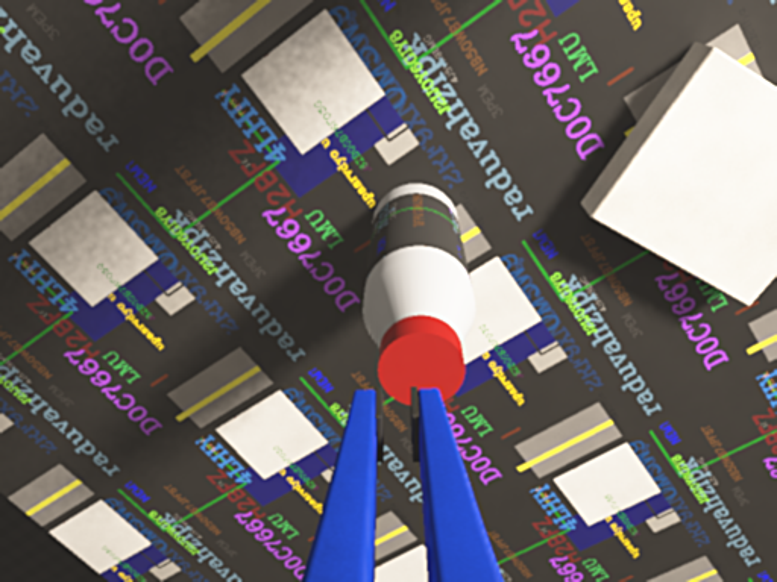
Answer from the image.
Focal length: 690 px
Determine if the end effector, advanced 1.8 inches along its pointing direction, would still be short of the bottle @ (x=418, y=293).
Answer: Yes
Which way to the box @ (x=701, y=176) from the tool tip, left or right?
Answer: Right.
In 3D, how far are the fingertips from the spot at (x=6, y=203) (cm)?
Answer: Approximately 27.8 centimetres.
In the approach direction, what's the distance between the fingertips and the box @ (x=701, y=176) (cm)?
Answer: 15.8 centimetres or so.
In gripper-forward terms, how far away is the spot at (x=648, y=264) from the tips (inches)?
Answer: That'd be 7.2 inches.
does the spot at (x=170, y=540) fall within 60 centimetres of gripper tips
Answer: Yes
